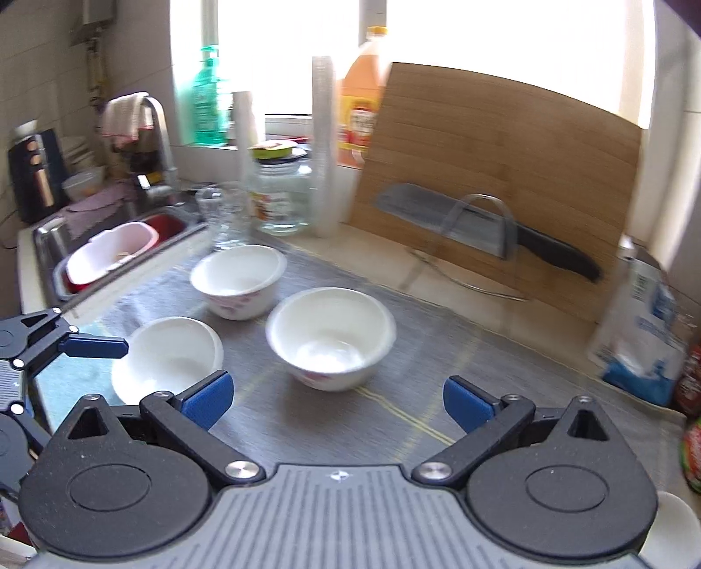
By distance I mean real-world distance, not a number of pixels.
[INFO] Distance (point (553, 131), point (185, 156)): 86.2 centimetres
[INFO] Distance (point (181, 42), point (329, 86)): 59.8 centimetres
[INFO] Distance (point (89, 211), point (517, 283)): 112.4 centimetres
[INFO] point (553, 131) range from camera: 27.1 centimetres
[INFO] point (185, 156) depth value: 78.2 centimetres
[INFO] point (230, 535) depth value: 3.9 centimetres
